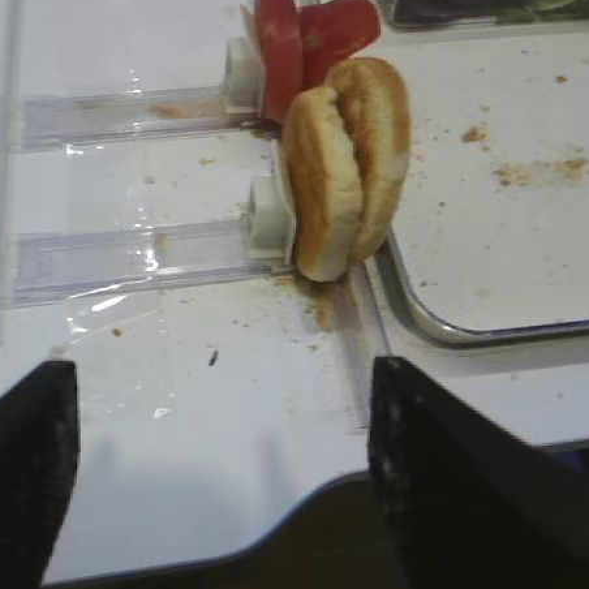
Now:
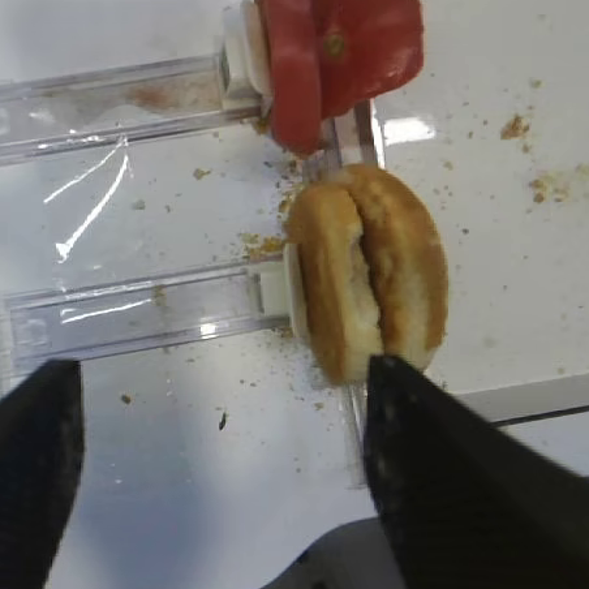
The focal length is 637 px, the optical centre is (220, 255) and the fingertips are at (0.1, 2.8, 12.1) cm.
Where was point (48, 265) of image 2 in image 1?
[62, 219]
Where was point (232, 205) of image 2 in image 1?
[231, 183]
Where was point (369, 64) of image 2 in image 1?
[340, 41]
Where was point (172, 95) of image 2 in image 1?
[186, 110]
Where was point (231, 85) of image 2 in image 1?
[232, 86]
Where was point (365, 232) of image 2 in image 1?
[340, 96]
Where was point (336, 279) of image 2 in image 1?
[316, 125]
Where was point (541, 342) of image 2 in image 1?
[532, 294]
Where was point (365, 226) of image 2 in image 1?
[340, 92]
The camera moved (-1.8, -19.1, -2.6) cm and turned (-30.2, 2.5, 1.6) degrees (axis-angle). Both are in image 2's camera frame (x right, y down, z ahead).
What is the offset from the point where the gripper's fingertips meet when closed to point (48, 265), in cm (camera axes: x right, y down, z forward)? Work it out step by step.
Match in image 1: (62, 219)
Lens distortion: small
Without the rotation = (62, 219) rotated by (30.2, -2.5, -1.6) degrees = (-9, -163)
Parallax in y = -163 - 265 = -428 px
Pixels from centre = -163 - 255 = -418 px
Depth = (focal length × move down - pixels from centre × move ahead) / parallax = (637 × (-19.1) - (-418) × (-2.6)) / (-428) = (-12166.7 - 1086.8) / (-428) = -13253.5 / (-428) = 31.0 cm
Right of the camera = (x - centre x) × depth / focal length = (48 - 220) × 31.0 / 637 = -8.4 cm
Down from the camera = (y - centre y) × depth / focal length = (265 - 255) × 31.0 / 637 = 0.5 cm
Offset = (right, down, depth) - fingertips = (-8.4, 0.5, 31.0) - (0.1, 2.8, 12.1) = (-8.5, -2.3, 18.9) cm
Would closing now pinch that exact spot? no
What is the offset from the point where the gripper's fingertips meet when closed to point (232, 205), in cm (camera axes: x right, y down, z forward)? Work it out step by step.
Match in image 1: (231, 183)
Lens distortion: small
Without the rotation = (231, 183) rotated by (30.2, -2.5, -1.6) degrees = (194, -219)
Parallax in y = -219 - 205 = -424 px
Pixels from centre = -219 - 255 = -474 px
Depth = (focal length × move down - pixels from centre × move ahead) / parallax = (637 × (-19.1) - (-474) × (-2.6)) / (-424) = (-12166.7 - 1232.4) / (-424) = -13399.1 / (-424) = 31.6 cm
Right of the camera = (x - centre x) × depth / focal length = (232 - 220) × 31.6 / 637 = 0.6 cm
Down from the camera = (y - centre y) × depth / focal length = (205 - 255) × 31.6 / 637 = -2.5 cm
Offset = (right, down, depth) - fingertips = (0.6, -2.5, 31.6) - (0.1, 2.8, 12.1) = (0.5, -5.3, 19.5) cm
Would closing now pinch that exact spot? no
